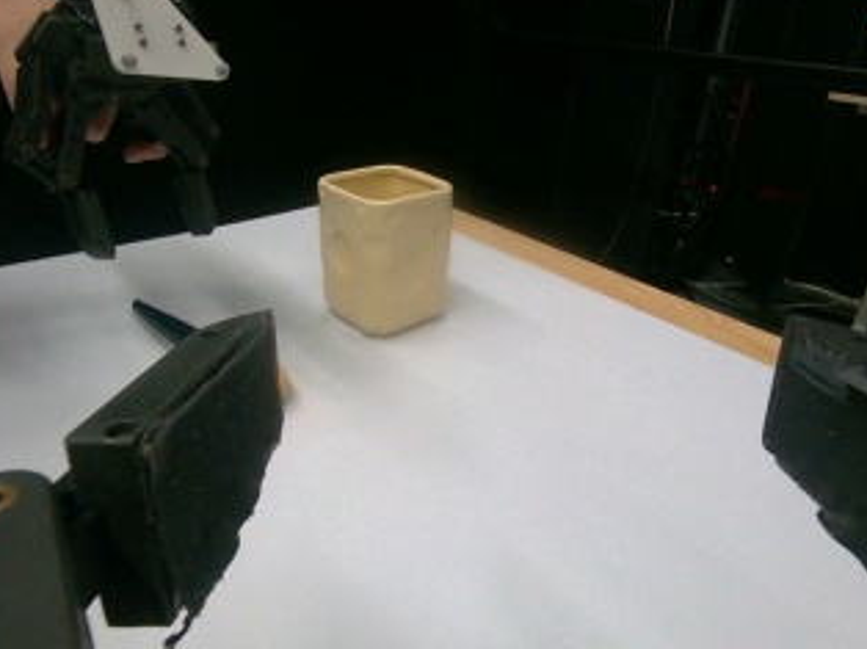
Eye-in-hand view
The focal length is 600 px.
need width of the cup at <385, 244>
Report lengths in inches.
approx. 3.8 inches
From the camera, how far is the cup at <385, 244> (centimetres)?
approx. 41.6 centimetres
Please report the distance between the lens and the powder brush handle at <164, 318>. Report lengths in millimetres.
approx. 439 millimetres
